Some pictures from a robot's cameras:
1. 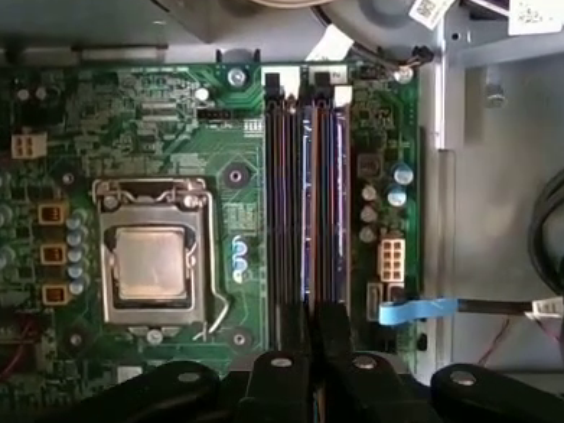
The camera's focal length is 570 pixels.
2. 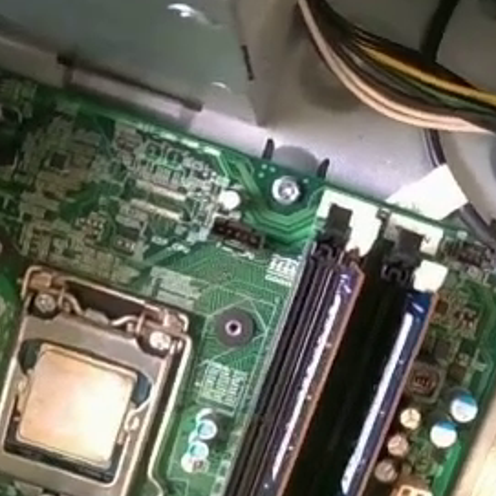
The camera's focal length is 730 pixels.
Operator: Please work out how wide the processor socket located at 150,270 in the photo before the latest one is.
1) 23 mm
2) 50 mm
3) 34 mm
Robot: 2) 50 mm
